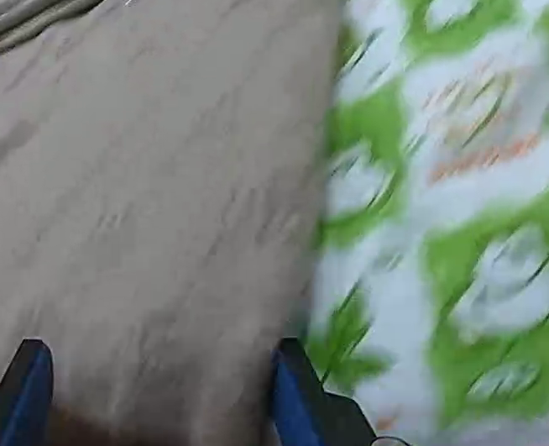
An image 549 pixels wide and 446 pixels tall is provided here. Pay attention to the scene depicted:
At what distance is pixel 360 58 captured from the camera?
0.499ft

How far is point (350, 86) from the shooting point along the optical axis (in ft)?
0.488

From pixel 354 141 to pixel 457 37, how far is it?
0.043m

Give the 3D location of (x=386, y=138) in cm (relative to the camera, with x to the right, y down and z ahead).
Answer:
(3.0, -2.2, 13.4)

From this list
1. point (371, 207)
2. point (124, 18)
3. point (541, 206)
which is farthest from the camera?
point (124, 18)

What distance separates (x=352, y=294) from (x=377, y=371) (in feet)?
0.064

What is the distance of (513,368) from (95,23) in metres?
0.324

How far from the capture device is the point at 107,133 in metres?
0.218

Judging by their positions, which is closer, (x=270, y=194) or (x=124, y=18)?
(x=270, y=194)

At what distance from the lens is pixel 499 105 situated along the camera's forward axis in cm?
11.8

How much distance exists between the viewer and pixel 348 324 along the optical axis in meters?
0.119

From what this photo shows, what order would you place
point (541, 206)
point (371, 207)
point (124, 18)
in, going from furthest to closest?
point (124, 18) > point (371, 207) > point (541, 206)

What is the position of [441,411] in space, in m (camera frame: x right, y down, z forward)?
(0.036, 0.038, 0.100)

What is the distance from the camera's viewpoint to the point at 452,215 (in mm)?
115

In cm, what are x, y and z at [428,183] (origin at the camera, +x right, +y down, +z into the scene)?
(3.7, -0.9, 12.2)

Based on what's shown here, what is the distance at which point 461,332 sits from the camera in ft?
0.340

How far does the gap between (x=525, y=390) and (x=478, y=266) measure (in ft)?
0.093

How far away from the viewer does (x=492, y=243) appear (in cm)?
10.7

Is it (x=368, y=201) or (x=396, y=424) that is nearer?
(x=396, y=424)

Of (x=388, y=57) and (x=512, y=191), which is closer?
(x=512, y=191)

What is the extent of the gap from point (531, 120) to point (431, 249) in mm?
40

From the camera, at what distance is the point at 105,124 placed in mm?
223

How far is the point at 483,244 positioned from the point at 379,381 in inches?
1.46
